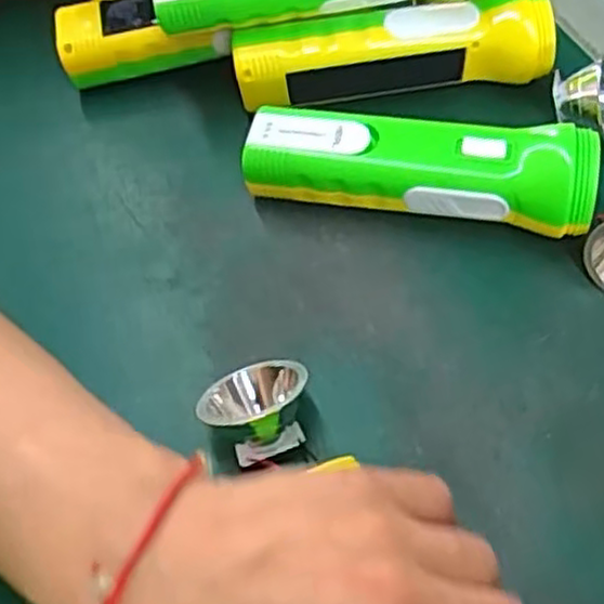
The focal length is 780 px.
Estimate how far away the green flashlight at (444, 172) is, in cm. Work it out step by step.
Opposite edges: (242, 163), (599, 183)
Physical size ≈ 17.3 cm
Apparent size = √((599 - 242)² + (183 - 163)²) = 358 px
Distance = focal length × physical size / apparent size = 780 × 17.3 / 358 = 37.7 cm
